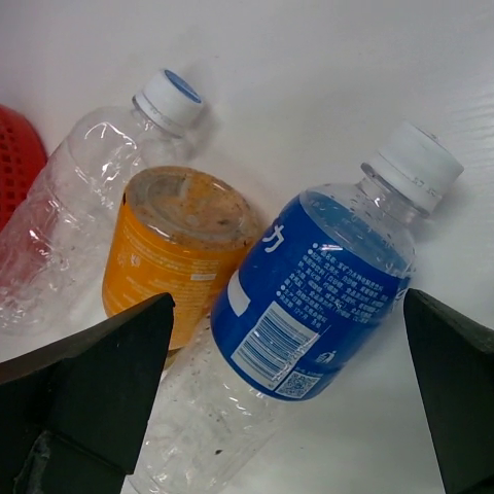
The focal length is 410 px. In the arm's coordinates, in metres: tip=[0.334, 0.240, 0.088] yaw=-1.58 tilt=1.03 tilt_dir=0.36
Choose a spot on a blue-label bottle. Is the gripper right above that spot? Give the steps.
Blue-label bottle: pixel (316, 292)
Where the gripper would land: (288, 302)
Offset right in the image ≈ 0.010 m
Offset up in the image ≈ 0.004 m
Image right, in the arm's axes = (cos(yaw), sin(yaw)) = (cos(-1.58), sin(-1.58)) = (-0.009, -1.000)
Image up, in the arm's axes = (-sin(yaw), cos(yaw)) = (1.000, -0.009)
Move = offset right × image right + offset up × image up = 0.010 × (-0.009, -1.000) + 0.004 × (1.000, -0.009) = (0.004, -0.010) m
Target = tip + move = (0.334, 0.240) + (0.004, -0.010) = (0.338, 0.230) m
Distance to move = √(0.004² + (-0.010)²) = 0.011 m
Lined up (within 0.02 m)? 0.011 < 0.02, so yes
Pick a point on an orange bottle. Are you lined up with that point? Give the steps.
Orange bottle: pixel (172, 252)
Where the gripper would land: (288, 302)
Offset right in the image ≈ -0.055 m
Offset up in the image ≈ 0.020 m
Image right, in the arm's axes = (cos(yaw), sin(yaw)) = (cos(-1.58), sin(-1.58)) = (-0.009, -1.000)
Image up, in the arm's axes = (-sin(yaw), cos(yaw)) = (1.000, -0.009)
Move = offset right × image right + offset up × image up = -0.055 × (-0.009, -1.000) + 0.020 × (1.000, -0.009) = (0.020, 0.055) m
Target = tip + move = (0.334, 0.240) + (0.020, 0.055) = (0.354, 0.295) m
Distance to move = √(0.020² + 0.055²) = 0.059 m
Lined up (within 0.02 m)? 0.059 ≥ 0.02, so no
